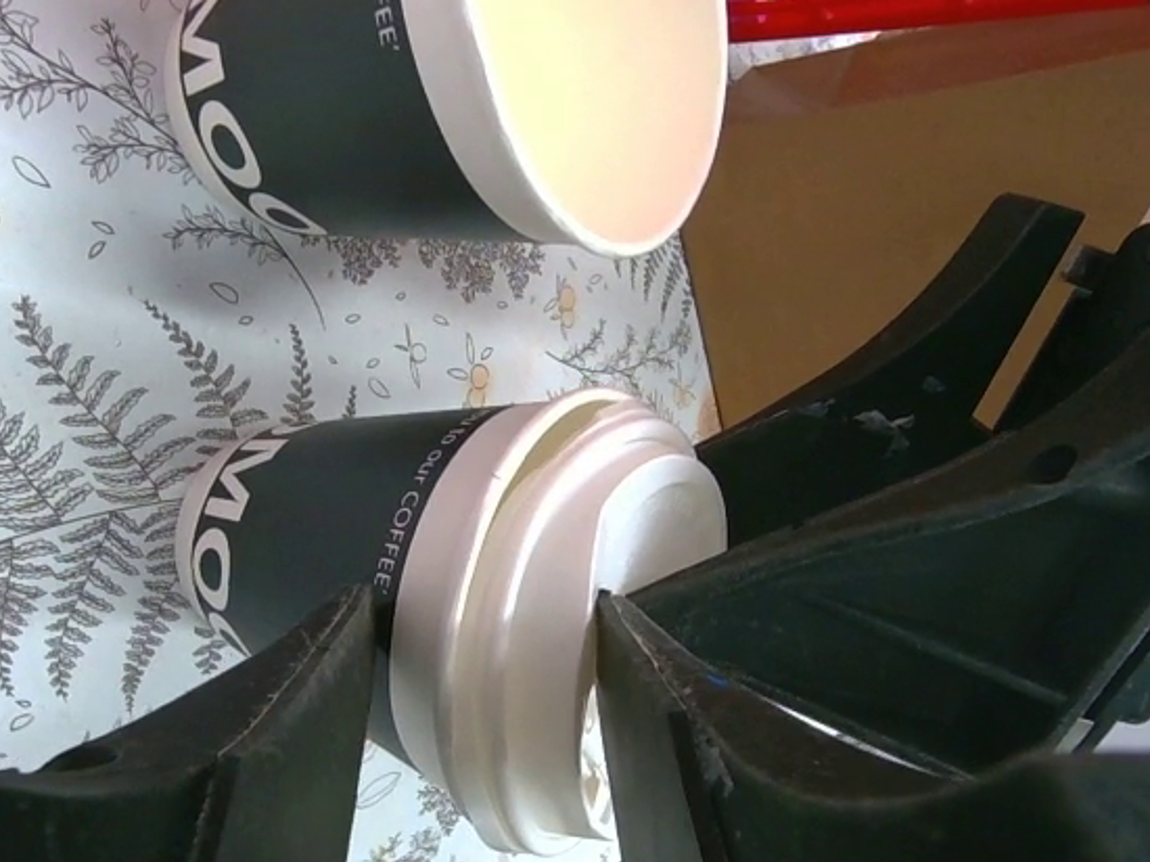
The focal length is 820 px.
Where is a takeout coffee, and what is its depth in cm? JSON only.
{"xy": [477, 120], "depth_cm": 13.2}
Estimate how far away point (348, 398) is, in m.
0.251
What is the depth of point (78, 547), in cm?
19.4
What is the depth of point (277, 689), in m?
0.095
